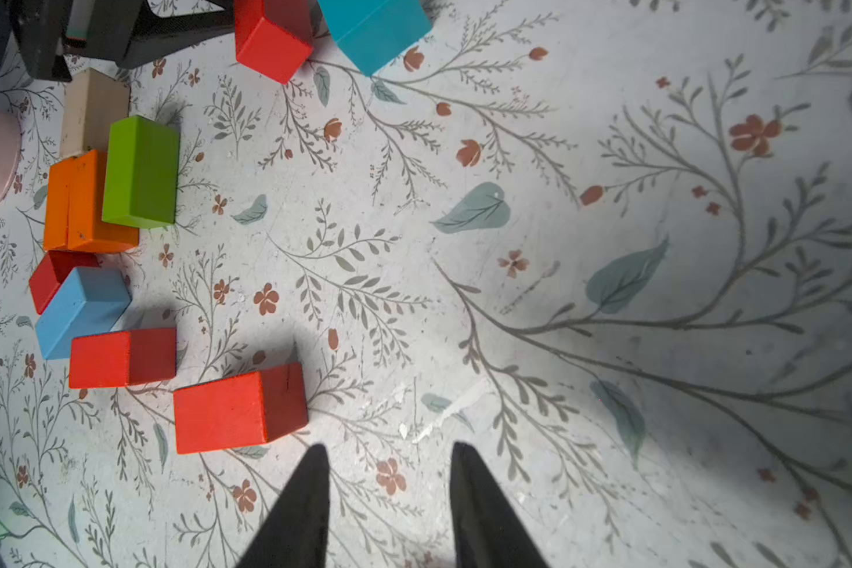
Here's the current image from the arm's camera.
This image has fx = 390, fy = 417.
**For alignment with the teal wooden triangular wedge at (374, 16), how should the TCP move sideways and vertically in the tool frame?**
10 millimetres to the left, 95 millimetres up

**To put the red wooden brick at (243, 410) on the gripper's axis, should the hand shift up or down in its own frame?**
Down

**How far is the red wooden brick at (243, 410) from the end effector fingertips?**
106 millimetres

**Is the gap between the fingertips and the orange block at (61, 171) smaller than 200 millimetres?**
No

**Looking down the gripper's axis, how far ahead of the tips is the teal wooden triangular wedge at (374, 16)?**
134 millimetres

